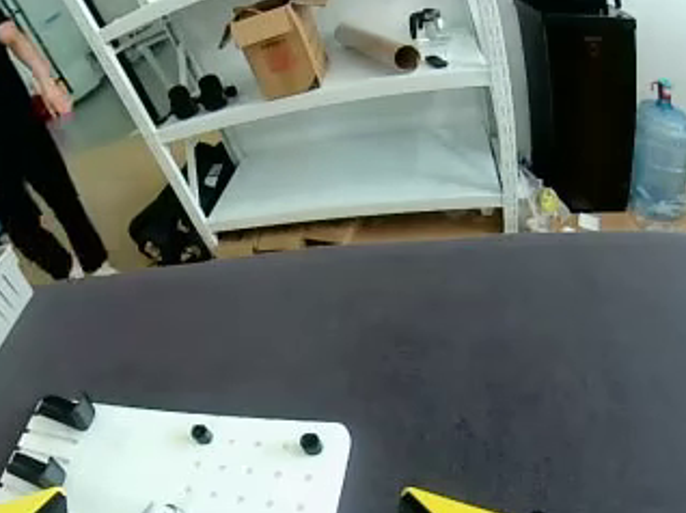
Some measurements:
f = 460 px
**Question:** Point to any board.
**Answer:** [212, 486]

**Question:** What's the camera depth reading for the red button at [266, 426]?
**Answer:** no red button in view

